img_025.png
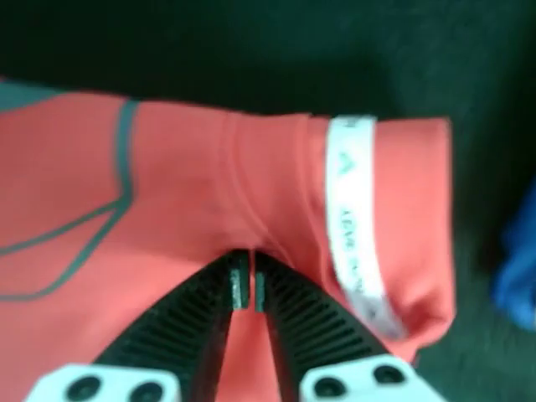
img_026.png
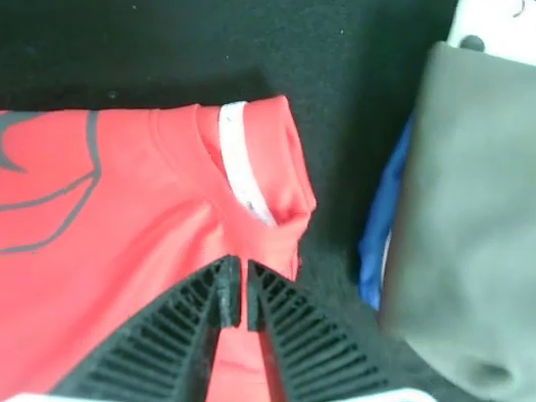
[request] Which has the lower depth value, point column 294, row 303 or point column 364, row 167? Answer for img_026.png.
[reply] point column 294, row 303
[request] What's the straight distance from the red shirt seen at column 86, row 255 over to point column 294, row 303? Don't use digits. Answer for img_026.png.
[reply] five inches
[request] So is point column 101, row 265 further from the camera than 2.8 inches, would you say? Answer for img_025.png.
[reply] yep
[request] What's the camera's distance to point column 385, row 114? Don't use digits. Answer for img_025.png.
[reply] five inches
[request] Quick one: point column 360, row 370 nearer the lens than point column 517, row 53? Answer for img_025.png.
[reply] yep
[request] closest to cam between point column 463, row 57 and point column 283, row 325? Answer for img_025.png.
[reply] point column 283, row 325
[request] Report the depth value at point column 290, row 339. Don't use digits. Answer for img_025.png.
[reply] four inches
